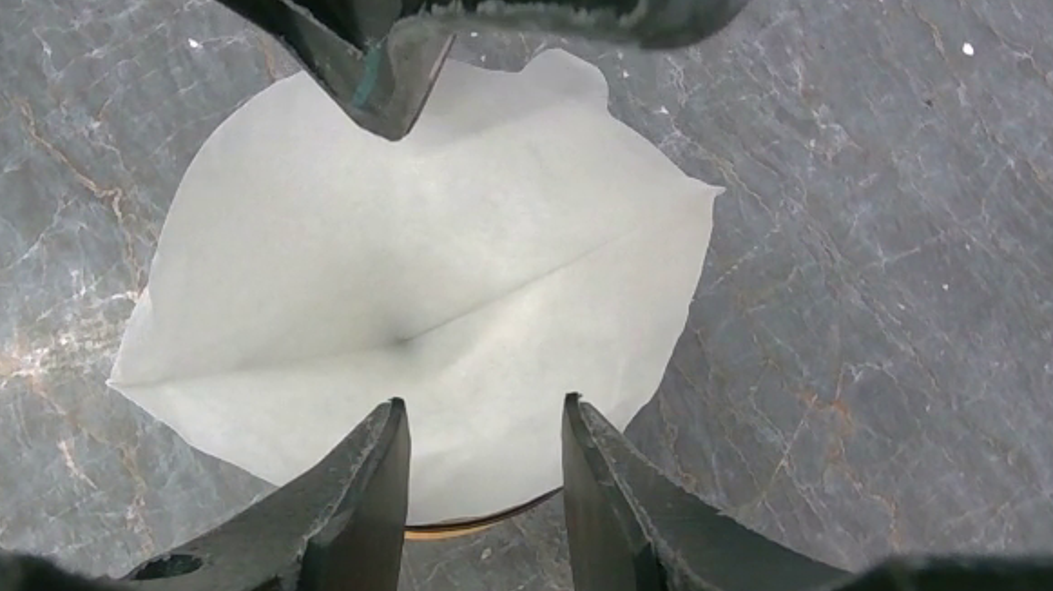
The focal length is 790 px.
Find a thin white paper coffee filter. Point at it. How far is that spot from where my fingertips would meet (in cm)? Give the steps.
Where the fingertips would meet: at (484, 419), depth ≈ 15.0 cm
Thin white paper coffee filter: at (450, 269), depth ≈ 18.8 cm
Ahead = object depth − fingertip depth = 18.8 − 15.0 = 3.8 cm
Right of the fingertips ≈ -0.9 cm
Down from the fingertips ≈ -3.1 cm
Distance = √(ahead² + right² + down²) = √(3.8² + (-0.9)² + (-3.1)²) = 5.0 cm
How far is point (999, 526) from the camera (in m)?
0.37
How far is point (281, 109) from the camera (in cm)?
15.8
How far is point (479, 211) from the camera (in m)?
0.18
